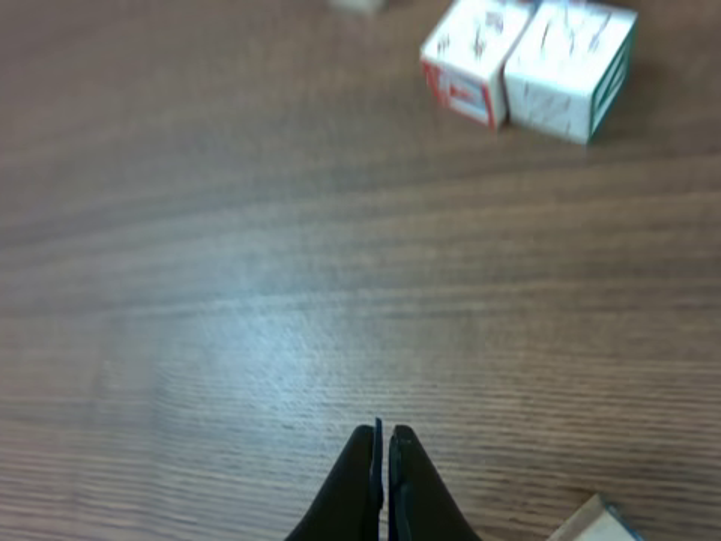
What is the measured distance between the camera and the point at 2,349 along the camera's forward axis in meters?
0.258

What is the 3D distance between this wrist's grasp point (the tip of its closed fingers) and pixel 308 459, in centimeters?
9.2

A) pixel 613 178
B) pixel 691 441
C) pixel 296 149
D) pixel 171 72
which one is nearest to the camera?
pixel 691 441

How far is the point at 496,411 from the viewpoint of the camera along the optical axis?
0.157 metres

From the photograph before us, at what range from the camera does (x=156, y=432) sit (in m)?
0.206

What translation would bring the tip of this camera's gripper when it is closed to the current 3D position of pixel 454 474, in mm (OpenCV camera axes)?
(26, 31, 61)

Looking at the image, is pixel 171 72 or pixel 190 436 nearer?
pixel 190 436

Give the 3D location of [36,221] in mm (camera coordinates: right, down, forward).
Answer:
(-180, -27, 278)

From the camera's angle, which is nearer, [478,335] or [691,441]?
[691,441]

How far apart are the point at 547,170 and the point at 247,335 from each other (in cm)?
13.3

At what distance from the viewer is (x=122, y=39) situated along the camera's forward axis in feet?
0.978

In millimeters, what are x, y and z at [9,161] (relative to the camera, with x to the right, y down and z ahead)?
(-214, -67, 306)

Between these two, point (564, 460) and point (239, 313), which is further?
point (239, 313)

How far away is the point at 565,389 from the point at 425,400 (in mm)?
46

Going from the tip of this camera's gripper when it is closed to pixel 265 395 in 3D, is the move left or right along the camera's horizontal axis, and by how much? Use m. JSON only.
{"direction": "left", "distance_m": 0.041}

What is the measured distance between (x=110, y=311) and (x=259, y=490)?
0.116 m

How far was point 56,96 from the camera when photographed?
1.008 feet

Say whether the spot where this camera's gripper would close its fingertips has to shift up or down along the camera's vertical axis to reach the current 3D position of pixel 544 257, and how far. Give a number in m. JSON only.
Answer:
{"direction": "up", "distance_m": 0.039}

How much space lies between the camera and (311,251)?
0.202 m

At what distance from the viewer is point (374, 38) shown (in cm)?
22.2

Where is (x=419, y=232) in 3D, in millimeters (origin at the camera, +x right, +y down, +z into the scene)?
(23, -15, 186)

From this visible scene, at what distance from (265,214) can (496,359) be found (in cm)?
11.7

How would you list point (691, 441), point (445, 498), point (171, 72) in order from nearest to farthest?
1. point (445, 498)
2. point (691, 441)
3. point (171, 72)

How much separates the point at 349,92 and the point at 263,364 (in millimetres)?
124

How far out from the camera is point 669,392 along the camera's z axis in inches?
5.48

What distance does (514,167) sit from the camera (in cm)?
17.8

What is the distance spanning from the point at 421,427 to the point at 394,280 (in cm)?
5.4
